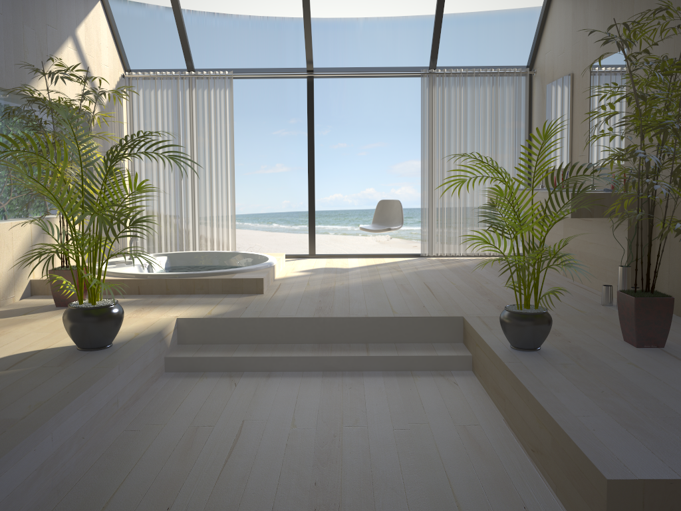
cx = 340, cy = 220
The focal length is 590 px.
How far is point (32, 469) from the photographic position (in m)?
2.03

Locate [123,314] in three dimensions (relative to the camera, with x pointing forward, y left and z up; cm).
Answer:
(313, 115, -50)

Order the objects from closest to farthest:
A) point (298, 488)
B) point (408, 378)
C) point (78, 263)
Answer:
point (298, 488)
point (78, 263)
point (408, 378)

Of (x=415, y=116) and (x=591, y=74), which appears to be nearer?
(x=591, y=74)

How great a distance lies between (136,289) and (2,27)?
213 centimetres

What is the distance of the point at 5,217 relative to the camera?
4343 mm

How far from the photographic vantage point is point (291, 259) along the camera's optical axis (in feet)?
21.9

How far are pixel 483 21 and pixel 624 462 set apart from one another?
52.3 ft

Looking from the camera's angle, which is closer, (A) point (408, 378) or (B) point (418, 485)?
(B) point (418, 485)

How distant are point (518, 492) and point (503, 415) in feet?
2.29

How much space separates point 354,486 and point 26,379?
152cm

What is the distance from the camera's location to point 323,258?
672 cm

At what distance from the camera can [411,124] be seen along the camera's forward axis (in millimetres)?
16705

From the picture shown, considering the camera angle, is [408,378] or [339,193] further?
[339,193]

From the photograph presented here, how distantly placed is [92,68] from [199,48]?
10.8m

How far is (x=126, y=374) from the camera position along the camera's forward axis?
2.90 metres

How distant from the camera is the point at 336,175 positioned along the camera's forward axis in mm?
16952

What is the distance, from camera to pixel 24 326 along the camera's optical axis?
3.59m

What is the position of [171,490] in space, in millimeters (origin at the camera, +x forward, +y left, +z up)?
(2159, 621, -989)

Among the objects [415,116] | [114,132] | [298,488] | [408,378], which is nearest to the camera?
[298,488]

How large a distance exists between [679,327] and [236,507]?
2740 mm

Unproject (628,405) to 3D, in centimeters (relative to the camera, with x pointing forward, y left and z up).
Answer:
(224, -110, -71)

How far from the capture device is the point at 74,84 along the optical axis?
17.6 ft
